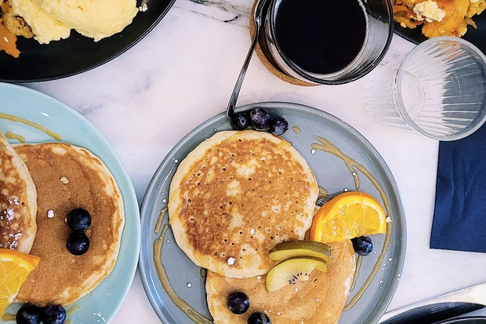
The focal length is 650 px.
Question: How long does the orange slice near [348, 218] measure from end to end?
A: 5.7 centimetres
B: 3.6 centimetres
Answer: A

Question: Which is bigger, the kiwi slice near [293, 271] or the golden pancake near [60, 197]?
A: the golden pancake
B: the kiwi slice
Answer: A

